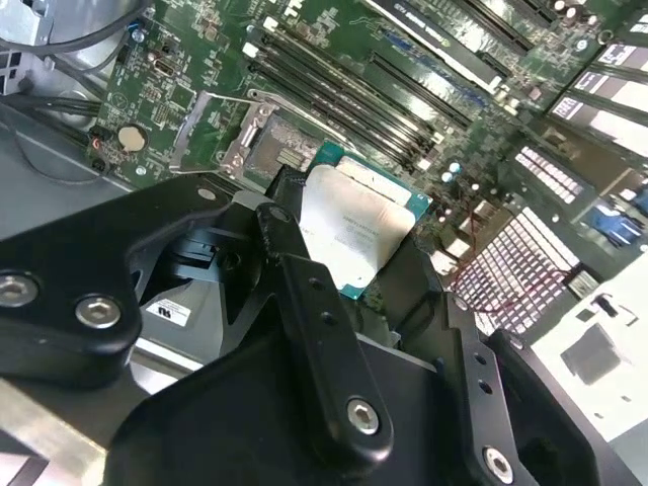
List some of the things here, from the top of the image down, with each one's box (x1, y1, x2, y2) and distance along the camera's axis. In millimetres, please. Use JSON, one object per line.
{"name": "black cable", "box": [0, 0, 153, 56], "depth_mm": 234}
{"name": "green motherboard", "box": [88, 0, 629, 205], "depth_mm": 298}
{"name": "black cable", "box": [55, 58, 104, 98], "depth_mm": 301}
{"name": "black cable", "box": [0, 94, 101, 117], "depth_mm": 305}
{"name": "black cable", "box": [21, 108, 88, 148], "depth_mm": 331}

